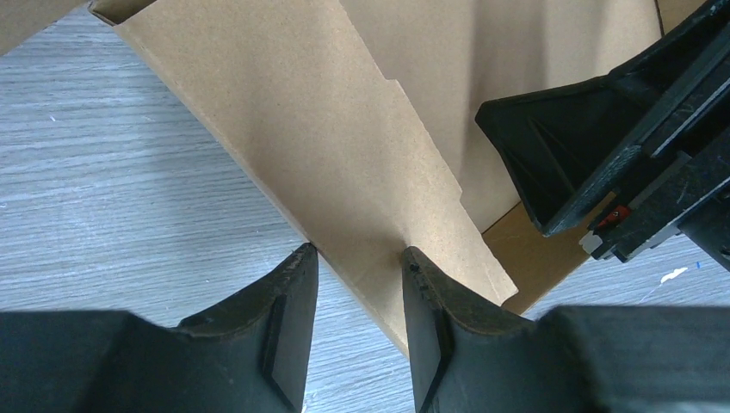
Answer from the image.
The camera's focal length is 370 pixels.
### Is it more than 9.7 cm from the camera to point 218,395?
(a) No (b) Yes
(a) No

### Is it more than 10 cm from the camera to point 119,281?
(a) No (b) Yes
(b) Yes

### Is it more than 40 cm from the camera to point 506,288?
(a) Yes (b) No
(b) No

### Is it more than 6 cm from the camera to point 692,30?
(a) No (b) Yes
(b) Yes

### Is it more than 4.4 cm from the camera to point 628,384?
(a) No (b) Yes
(a) No

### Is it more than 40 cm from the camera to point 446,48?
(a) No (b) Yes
(a) No

